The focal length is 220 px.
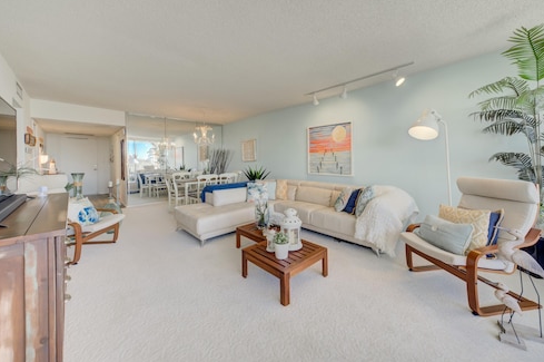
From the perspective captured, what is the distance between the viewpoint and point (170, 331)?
5.59ft

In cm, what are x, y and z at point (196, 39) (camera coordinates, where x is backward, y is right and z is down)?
(-227, -79, -152)

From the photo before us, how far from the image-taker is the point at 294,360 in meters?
1.44

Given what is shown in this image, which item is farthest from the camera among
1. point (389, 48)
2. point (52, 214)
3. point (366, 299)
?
point (389, 48)

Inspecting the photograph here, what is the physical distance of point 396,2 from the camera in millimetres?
1647

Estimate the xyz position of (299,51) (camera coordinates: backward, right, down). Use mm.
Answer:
(-2490, 350, -1560)

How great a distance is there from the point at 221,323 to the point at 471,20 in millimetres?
3415

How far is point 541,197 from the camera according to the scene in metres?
2.04

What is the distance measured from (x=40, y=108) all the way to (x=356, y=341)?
6730 mm

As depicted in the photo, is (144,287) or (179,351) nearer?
(179,351)

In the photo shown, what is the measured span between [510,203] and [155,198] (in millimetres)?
7322

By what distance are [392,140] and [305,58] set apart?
194 centimetres

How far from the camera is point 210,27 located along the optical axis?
2.04 meters

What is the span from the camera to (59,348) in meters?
1.42

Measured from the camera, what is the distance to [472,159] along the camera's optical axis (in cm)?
268

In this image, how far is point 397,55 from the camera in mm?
2499

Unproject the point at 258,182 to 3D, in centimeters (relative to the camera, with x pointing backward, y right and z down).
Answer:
(-447, -24, -1)

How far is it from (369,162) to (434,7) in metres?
2.35

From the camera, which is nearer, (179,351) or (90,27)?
(179,351)

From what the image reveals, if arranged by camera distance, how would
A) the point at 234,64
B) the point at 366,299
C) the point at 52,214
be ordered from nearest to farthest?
1. the point at 52,214
2. the point at 366,299
3. the point at 234,64

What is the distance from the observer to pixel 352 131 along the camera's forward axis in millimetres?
3878

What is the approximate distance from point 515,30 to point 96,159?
34.4ft
